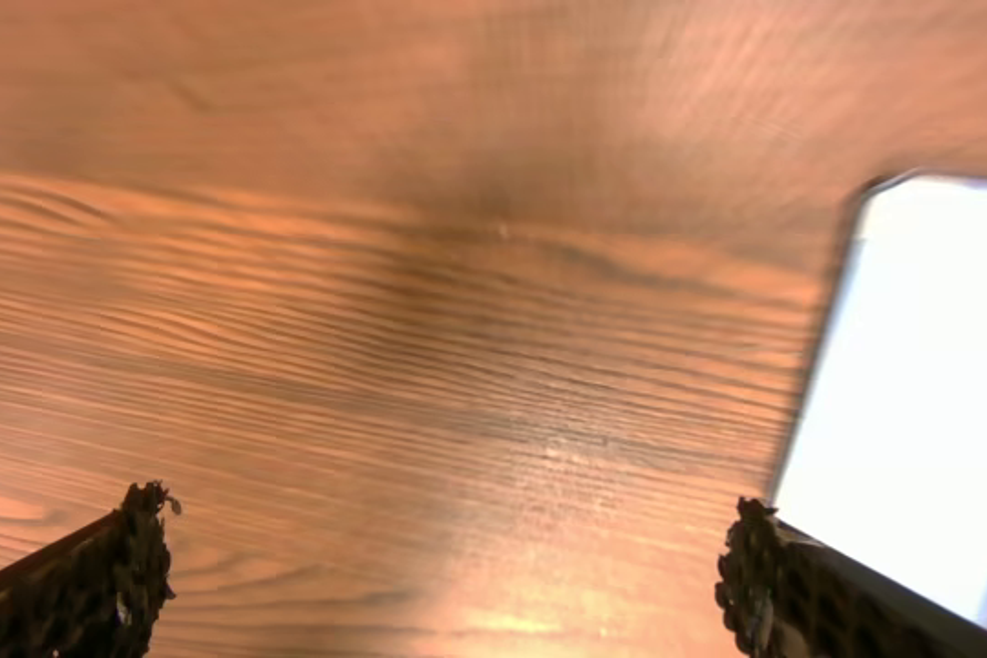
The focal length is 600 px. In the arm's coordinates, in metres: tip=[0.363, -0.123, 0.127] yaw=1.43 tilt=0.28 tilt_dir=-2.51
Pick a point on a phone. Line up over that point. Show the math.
Phone: at (903, 485)
Where the gripper would land: (521, 332)
Error right in the picture ≈ 0.137 m
Error up in the picture ≈ -0.047 m
Picture right, in the arm's axes = (cos(yaw), sin(yaw)) = (cos(1.43), sin(1.43)) = (0.140, 0.990)
Picture up, in the arm's axes = (-sin(yaw), cos(yaw)) = (-0.990, 0.140)
Move = error right · picture right + error up · picture up = 0.137 · (0.140, 0.990) + (-0.047) · (-0.990, 0.140) = (0.066, 0.129) m
Goal = tip + move = (0.363, -0.123) + (0.066, 0.129) = (0.429, 0.006) m
Length of the move = √(0.066² + 0.129²) = 0.145 m
Lined up to begin with (within 0.02 m)? 0.145 ≥ 0.02, so no
